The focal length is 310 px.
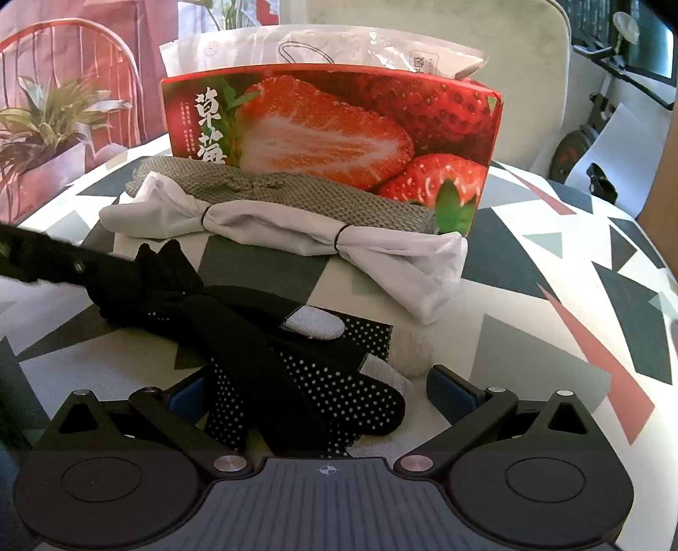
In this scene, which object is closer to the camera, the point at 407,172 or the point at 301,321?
the point at 301,321

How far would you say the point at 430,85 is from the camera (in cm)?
17.8

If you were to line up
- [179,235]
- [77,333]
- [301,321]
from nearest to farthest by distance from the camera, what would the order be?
[301,321] → [77,333] → [179,235]

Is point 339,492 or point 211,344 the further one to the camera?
point 211,344

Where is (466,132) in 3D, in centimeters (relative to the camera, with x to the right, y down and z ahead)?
(10.4, -12.0, 19.2)

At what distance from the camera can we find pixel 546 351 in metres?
0.167

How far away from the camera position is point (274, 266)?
22.4 centimetres

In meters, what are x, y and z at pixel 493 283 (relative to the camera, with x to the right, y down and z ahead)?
(0.128, -0.009, 0.214)

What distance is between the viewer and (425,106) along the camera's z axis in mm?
191

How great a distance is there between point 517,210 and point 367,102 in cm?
22.3

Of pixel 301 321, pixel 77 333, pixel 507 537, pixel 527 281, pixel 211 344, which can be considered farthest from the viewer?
pixel 527 281

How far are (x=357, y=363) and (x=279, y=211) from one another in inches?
5.21

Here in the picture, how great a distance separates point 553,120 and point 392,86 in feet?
1.401

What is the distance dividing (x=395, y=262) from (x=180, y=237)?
182 millimetres

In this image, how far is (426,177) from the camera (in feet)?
0.754

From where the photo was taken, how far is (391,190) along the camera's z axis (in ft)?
0.813

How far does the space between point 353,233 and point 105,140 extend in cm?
54.9

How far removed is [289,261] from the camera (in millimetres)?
228

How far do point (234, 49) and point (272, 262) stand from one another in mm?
213

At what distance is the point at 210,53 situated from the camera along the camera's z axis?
226 mm

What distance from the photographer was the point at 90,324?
0.179 m

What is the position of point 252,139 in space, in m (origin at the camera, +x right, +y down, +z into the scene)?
(-0.064, -0.141, 0.255)

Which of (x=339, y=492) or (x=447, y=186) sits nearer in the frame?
(x=339, y=492)
